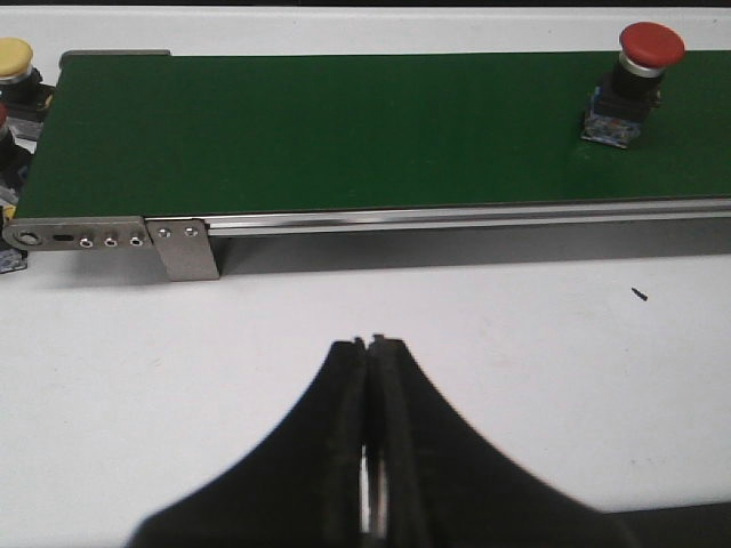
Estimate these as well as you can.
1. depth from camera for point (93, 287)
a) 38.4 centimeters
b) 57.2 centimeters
a) 38.4 centimeters
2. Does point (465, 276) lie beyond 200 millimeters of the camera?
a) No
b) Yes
b) Yes
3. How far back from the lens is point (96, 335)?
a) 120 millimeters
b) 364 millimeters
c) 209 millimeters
b) 364 millimeters
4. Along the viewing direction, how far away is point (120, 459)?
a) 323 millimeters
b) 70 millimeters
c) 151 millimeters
a) 323 millimeters
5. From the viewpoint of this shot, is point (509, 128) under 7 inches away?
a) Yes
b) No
b) No
